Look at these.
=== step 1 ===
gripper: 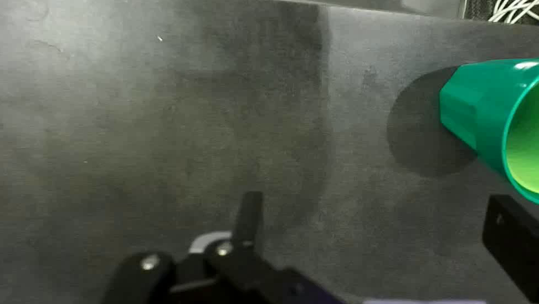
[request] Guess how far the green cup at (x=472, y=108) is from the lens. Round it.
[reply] around 10 inches
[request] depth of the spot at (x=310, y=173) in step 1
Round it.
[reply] around 13 inches
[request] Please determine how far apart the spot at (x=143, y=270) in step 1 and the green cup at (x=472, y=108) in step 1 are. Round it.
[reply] around 9 inches
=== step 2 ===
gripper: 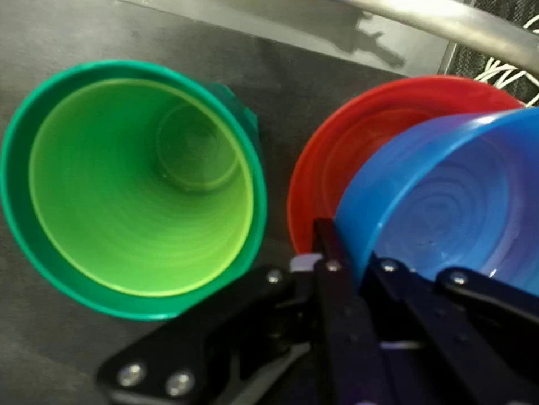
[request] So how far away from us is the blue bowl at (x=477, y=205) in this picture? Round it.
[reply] around 8 inches
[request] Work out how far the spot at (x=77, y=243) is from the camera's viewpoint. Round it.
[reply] around 6 inches
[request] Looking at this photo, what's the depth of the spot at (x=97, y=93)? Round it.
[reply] around 5 inches
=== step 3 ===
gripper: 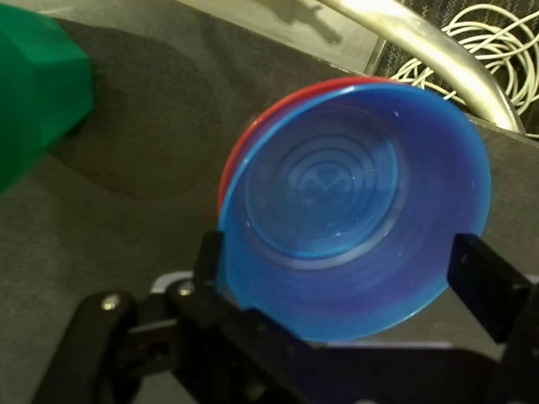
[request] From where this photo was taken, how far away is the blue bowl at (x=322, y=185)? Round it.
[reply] around 9 inches
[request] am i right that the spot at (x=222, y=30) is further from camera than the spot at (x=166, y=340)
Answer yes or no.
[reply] yes
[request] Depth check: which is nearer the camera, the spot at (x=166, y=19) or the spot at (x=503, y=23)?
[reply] the spot at (x=166, y=19)
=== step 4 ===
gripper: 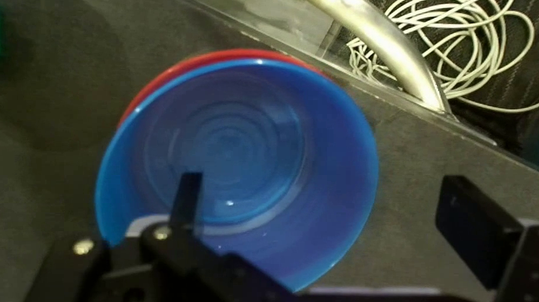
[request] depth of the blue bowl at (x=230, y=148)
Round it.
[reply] around 9 inches
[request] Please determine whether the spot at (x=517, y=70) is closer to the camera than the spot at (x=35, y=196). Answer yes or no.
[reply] no
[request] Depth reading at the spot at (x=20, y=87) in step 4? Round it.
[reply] around 9 inches
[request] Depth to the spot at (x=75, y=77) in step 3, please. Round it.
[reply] around 7 inches
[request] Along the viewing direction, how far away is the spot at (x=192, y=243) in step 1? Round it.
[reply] around 14 inches
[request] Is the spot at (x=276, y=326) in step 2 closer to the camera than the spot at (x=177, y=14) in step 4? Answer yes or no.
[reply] yes
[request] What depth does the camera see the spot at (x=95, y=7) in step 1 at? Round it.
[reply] around 12 inches
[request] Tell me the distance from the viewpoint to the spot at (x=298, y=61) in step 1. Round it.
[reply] around 12 inches
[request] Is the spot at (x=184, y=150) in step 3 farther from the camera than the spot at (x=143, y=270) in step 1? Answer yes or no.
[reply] yes
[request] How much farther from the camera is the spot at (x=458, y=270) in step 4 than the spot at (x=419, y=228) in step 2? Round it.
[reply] 3 inches
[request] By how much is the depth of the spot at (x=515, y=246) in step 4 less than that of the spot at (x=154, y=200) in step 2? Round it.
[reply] 3 inches
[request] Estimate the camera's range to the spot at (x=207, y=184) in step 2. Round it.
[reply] around 9 inches
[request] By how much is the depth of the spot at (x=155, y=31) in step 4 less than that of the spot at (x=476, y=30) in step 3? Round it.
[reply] 32 inches
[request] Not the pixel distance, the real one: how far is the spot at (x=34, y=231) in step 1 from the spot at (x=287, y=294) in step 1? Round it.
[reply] around 13 inches
